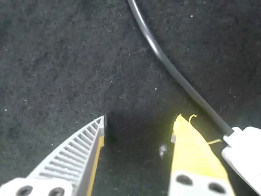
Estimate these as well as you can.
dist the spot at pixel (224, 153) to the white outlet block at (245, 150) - 1.1 centimetres
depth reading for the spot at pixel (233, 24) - 11.6 centimetres
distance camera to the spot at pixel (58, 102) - 12.5 centimetres
